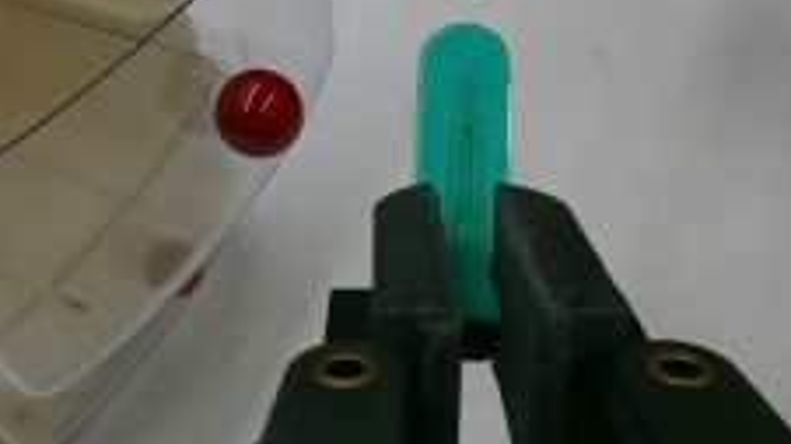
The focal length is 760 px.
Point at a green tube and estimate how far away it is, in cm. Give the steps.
Position in the image: (460, 148)
Endpoints: (418, 174), (509, 174)
Apparent size = 509 - 418 = 91 px
Actual size ≈ 1.4 cm
Depth = focal length × actual size / apparent size = 760 × 1.4 / 91 = 11.7 cm
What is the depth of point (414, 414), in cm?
7.7
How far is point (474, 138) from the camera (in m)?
0.118
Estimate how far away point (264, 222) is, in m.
0.319
